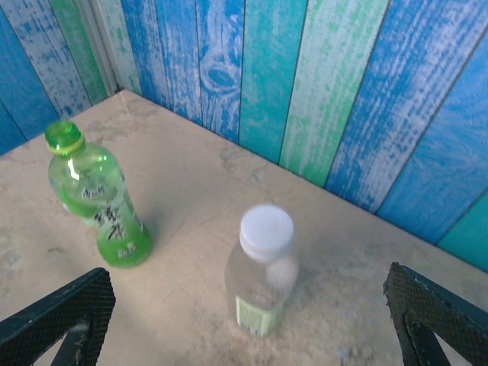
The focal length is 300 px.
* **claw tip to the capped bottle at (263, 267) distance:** 13.0 centimeters.
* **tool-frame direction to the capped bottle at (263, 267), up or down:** Down.
